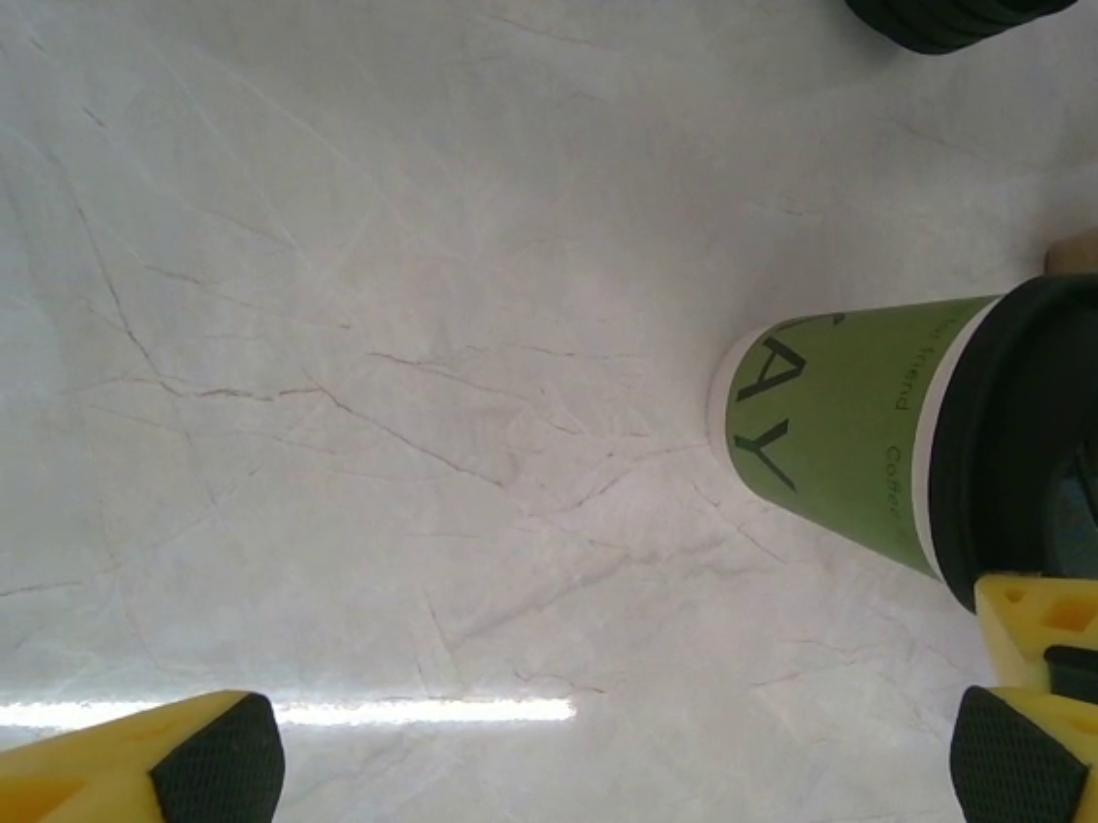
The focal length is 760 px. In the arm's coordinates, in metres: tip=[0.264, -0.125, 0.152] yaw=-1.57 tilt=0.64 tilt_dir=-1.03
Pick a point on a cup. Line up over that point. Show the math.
Cup: at (980, 437)
Where the gripper would land: (342, 515)
Offset right in the picture ≈ 0.111 m
Offset up in the picture ≈ 0.024 m
Picture right, in the arm's axes = (cos(yaw), sin(yaw)) = (cos(-1.57), sin(-1.57)) = (0.001, -1.000)
Picture up, in the arm's axes = (-sin(yaw), cos(yaw)) = (1.000, 0.001)
Move = offset right × picture right + offset up × picture up = 0.111 × (0.001, -1.000) + 0.024 × (1.000, 0.001) = (0.024, -0.111) m
Goal = tip + move = (0.264, -0.125) + (0.024, -0.111) = (0.288, -0.236) m
Distance to move = √(0.024² + (-0.111)²) = 0.114 m
Lined up already (within 0.02 m)? 0.114 ≥ 0.02, so no
